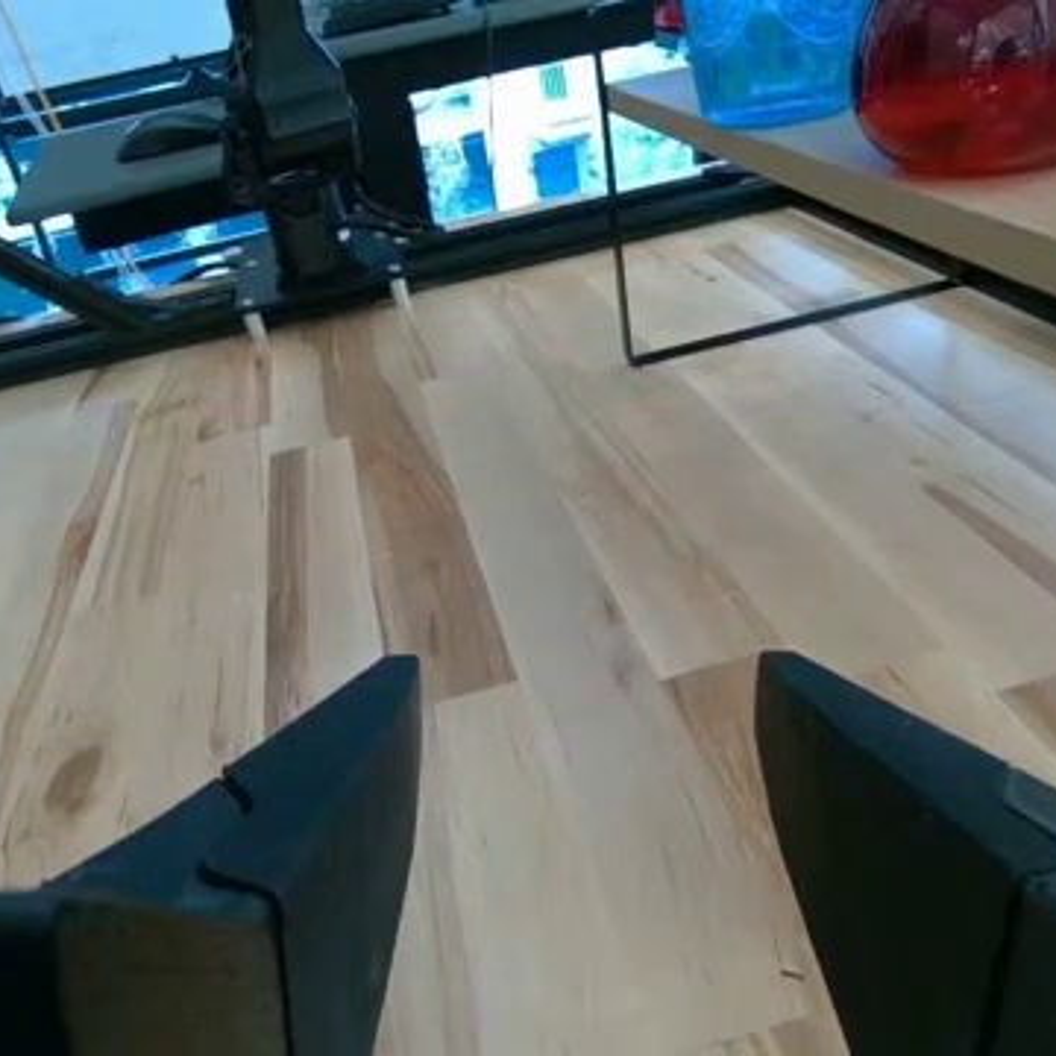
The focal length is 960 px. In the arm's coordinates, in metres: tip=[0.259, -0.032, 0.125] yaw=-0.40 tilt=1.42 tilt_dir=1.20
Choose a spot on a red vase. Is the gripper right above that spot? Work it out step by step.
Red vase: pixel (998, 83)
Going straight down, the gripper lands: below the image
Gap right in the image ~ 0.107 m
Gap up in the image ~ 0.150 m
Image right, in the arm's axes = (cos(yaw), sin(yaw)) = (cos(-0.40), sin(-0.40)) = (0.921, -0.389)
Image up, in the arm's axes = (-sin(yaw), cos(yaw)) = (0.389, 0.921)
Move = gap right * image right + gap up * image up = 0.107 * (0.921, -0.389) + 0.150 * (0.389, 0.921) = (0.157, 0.097) m
Goal = tip + move = (0.259, -0.032) + (0.157, 0.097) = (0.416, 0.065) m
Length of the move = sqrt(0.157**2 + 0.097**2) = 0.185 m
Lined up (within 0.02 m)? 0.185 >= 0.02, so no
